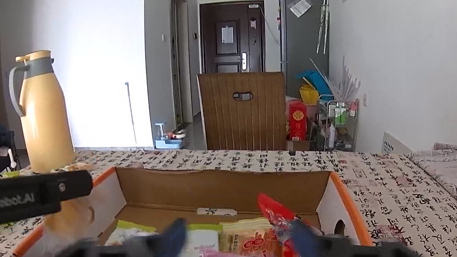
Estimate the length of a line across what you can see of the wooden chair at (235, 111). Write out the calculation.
True size: about 36.6 cm
Opposite edges: (203, 113), (285, 110)
Size in pixels = sqrt((285 - 203)^2 + (113 - 110)^2) = 82 px
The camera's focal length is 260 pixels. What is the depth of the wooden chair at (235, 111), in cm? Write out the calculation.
Distance = focal length * true size / size in pixels = 260 * 36.6 / 82 = 116.0 cm
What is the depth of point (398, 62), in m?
1.106
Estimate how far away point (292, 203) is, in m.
0.353
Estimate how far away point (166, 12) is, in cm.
281.2
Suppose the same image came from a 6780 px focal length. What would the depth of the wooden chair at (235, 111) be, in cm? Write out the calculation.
Distance = focal length * true size / size in pixels = 6780 * 36.6 / 82 = 3026.2 cm
